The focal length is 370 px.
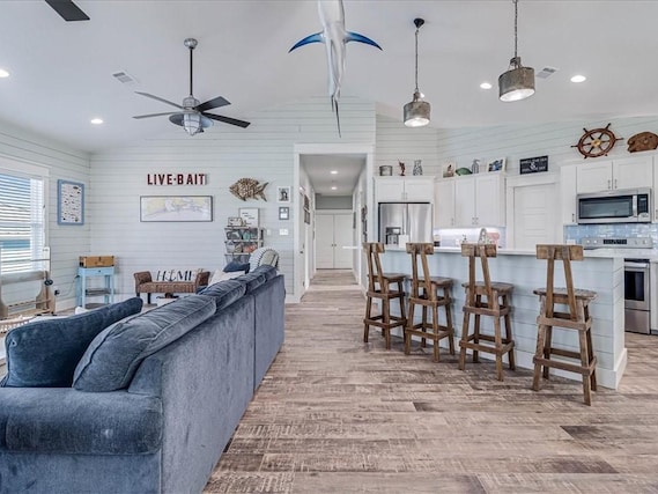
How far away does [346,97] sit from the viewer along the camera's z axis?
6.07 metres

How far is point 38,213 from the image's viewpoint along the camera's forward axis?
17.1 feet

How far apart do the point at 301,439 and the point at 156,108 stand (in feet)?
16.0

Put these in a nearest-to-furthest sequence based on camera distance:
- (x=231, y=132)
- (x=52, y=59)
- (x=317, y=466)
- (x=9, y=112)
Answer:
1. (x=317, y=466)
2. (x=52, y=59)
3. (x=9, y=112)
4. (x=231, y=132)

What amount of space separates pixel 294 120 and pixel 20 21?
3.67m

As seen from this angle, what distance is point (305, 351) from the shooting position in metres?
3.56

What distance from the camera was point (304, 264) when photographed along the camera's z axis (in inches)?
291

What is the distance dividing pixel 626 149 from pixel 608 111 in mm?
567

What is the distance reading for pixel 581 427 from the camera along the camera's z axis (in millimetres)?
2133

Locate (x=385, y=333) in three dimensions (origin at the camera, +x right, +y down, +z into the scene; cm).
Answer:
(57, 88, 369)

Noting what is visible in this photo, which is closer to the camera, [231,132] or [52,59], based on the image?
[52,59]

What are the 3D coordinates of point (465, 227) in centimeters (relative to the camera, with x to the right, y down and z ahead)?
(222, -32, 592)

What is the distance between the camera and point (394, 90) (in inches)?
218

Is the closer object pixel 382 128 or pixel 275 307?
pixel 275 307

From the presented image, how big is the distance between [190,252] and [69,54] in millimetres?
3261

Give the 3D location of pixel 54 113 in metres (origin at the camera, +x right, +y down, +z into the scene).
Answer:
(-3.49, -1.69, 4.69)

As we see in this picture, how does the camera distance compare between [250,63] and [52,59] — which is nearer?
[52,59]

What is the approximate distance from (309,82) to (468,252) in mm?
3985

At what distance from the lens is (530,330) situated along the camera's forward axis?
3063 millimetres

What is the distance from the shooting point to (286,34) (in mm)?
4254

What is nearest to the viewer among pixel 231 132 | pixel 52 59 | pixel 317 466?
pixel 317 466

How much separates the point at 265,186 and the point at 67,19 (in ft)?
12.8

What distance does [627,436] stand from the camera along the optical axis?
2.04m
